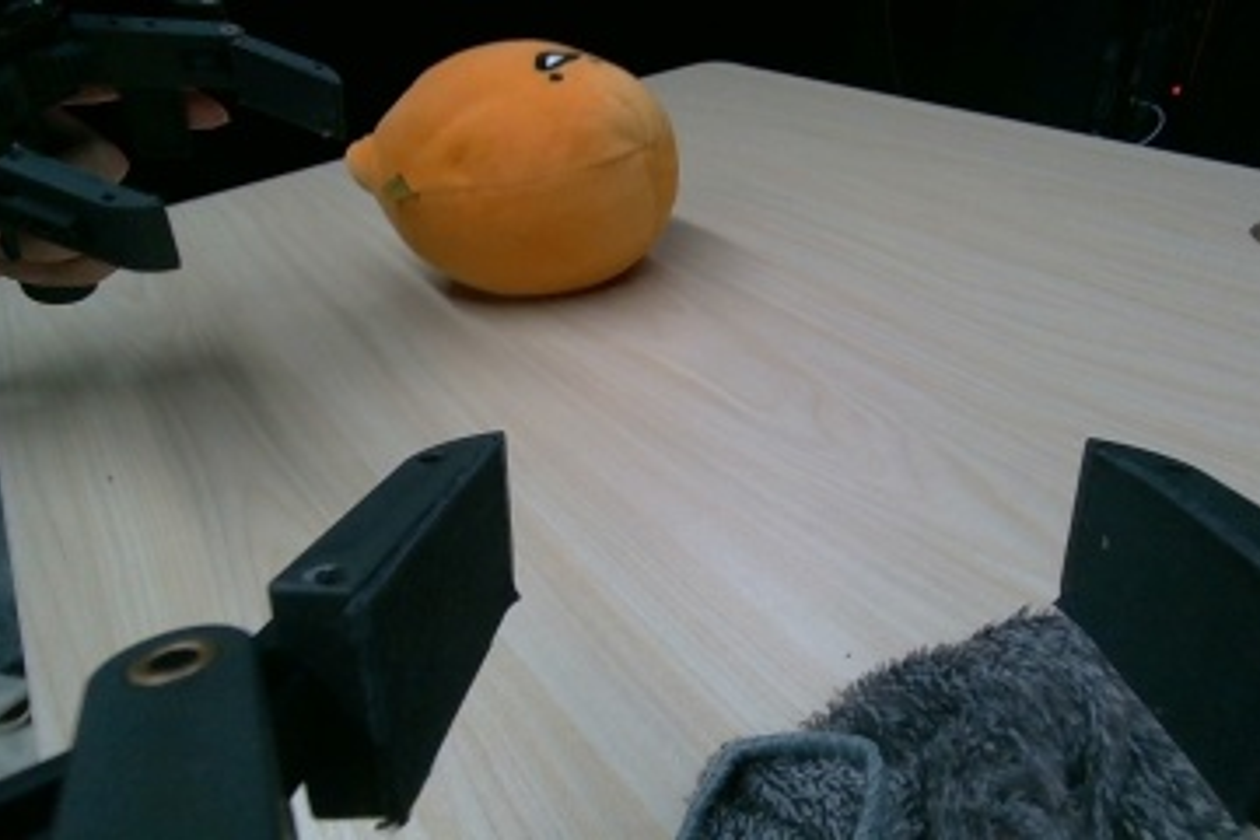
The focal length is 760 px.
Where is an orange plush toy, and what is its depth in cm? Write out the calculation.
Position in the image: (516, 162)
Edges: (431, 70), (629, 268)
Span in the image = sqrt((629 - 431)^2 + (268 - 70)^2) = 280 px
Actual span ≈ 12.0 cm
Depth = focal length * actual span / span in the image = 760 * 12.0 / 280 = 32.6 cm
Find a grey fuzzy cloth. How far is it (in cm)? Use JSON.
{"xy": [995, 740], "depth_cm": 14.0}
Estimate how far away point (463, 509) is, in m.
0.083
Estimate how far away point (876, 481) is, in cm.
25.4
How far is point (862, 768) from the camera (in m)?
0.156
